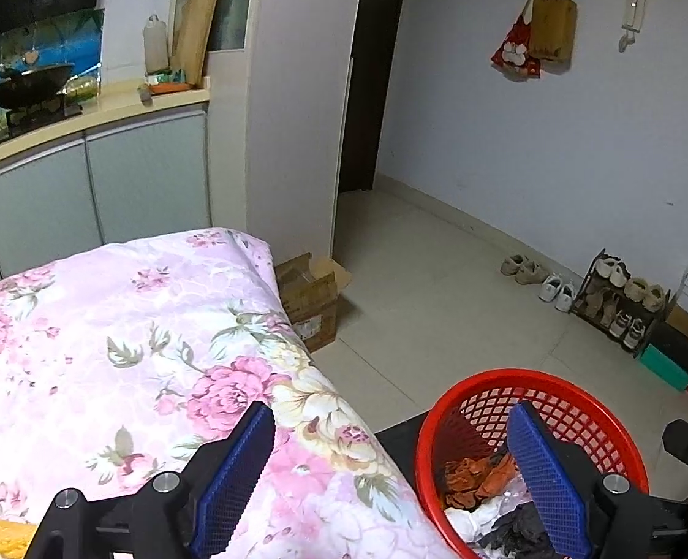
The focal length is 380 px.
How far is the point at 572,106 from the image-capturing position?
55.08 inches

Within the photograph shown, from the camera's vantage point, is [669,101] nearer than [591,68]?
Yes

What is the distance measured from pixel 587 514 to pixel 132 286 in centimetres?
39.1

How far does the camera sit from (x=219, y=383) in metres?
0.26

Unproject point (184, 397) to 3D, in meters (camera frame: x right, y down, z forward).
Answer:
(-0.115, 0.080, 0.241)

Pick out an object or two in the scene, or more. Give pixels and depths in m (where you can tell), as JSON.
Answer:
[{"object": "basket", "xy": [535, 388], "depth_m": 0.305}, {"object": "open cardboard box", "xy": [315, 296], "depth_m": 1.121}, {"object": "shoe rack", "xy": [621, 303], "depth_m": 1.313}, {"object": "kitchen counter", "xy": [51, 137]}, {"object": "pink flowered cloth", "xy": [100, 346], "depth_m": 0.271}]

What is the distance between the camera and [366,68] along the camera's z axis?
6.529 ft

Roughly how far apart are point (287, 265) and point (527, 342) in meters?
0.95

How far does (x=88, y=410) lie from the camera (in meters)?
0.22

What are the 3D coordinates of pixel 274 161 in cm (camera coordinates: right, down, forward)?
(-19.2, -31.7, 97.4)

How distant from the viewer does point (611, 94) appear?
122.8 centimetres

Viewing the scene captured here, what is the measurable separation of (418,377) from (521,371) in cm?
89.1

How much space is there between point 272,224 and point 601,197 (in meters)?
1.46

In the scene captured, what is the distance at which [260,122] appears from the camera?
887 mm

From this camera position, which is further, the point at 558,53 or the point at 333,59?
the point at 558,53

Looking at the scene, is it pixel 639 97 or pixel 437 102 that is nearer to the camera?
pixel 639 97

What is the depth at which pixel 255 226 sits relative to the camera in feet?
3.42

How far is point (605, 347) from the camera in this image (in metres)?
1.33
